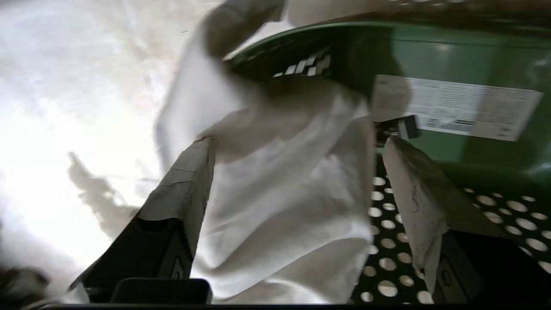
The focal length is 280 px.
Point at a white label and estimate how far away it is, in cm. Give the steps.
Pixel: (452, 108)
Opposite edges: (453, 133), (458, 82)
Apparent size = √((458 - 453)² + (133 - 82)²) = 51 px
Real size ≈ 7.4 cm
Distance from the camera = focal length × real size / apparent size = 280 × 7.4 / 51 = 40.6 cm
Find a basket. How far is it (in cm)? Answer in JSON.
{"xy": [469, 51], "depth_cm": 34.4}
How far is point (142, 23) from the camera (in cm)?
44.3
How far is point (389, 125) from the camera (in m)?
0.426
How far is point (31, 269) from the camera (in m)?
1.290
